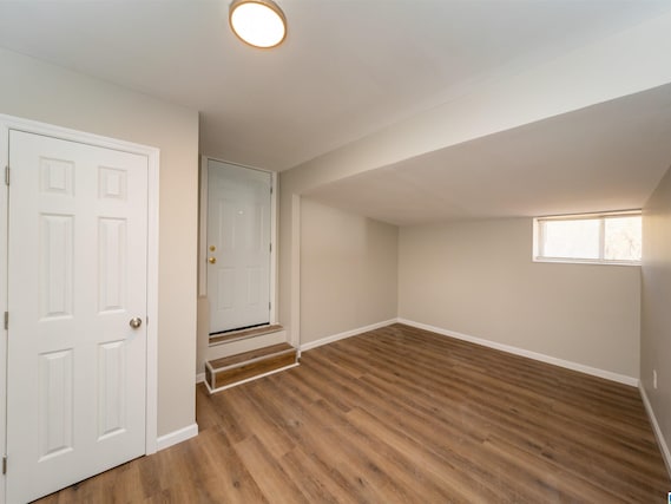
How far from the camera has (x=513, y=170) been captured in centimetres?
219

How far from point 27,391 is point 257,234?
7.62 ft

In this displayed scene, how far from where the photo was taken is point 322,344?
3807 mm

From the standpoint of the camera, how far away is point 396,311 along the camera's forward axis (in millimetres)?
5014

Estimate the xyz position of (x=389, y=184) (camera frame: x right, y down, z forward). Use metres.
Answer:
(0.54, -0.69, 2.75)

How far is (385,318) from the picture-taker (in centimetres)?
477

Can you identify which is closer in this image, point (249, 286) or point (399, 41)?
point (399, 41)

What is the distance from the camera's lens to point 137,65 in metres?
1.42

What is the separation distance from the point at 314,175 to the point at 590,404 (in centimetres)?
340

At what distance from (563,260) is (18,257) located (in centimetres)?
490

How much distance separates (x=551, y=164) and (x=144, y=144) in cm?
287

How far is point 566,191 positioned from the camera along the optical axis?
99.6 inches

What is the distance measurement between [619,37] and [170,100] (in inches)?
97.5

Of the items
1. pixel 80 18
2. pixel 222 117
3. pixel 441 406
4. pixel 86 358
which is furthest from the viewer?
pixel 441 406

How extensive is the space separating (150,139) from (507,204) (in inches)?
136

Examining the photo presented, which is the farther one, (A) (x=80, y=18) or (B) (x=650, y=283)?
(B) (x=650, y=283)

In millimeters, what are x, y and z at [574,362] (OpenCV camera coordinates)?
(2764, 1292, 3247)

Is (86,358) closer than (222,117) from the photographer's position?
Yes

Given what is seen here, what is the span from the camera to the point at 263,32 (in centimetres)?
112

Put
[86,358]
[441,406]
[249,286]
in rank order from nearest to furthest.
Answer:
[86,358] → [441,406] → [249,286]

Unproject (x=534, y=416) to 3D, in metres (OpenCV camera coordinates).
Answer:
(1.66, 1.38, 2.32)

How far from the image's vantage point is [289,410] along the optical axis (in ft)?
7.42

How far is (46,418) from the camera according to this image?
54.2 inches
